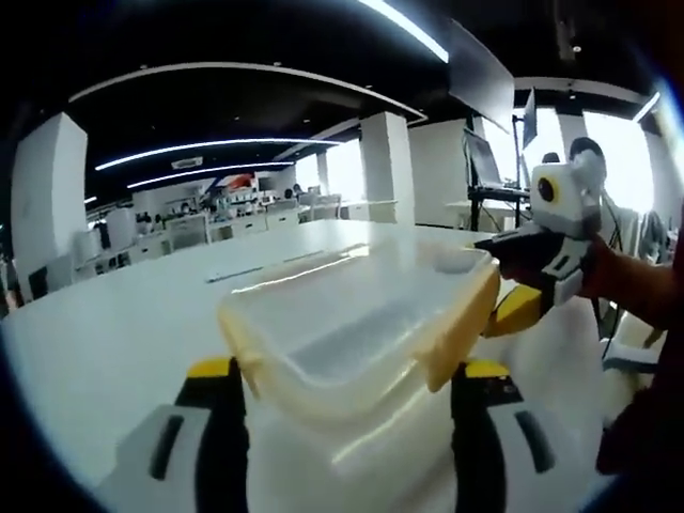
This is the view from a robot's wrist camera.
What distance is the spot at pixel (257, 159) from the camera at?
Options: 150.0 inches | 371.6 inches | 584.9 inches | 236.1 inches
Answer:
236.1 inches
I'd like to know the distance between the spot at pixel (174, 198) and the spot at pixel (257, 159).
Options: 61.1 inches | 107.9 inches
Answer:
107.9 inches
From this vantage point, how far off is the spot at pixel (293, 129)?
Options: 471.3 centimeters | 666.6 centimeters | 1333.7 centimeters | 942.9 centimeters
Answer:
471.3 centimeters
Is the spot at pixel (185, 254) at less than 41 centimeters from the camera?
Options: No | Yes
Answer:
No
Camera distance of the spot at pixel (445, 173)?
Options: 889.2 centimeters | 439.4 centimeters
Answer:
439.4 centimeters
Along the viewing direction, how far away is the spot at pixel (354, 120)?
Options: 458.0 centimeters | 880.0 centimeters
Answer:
458.0 centimeters
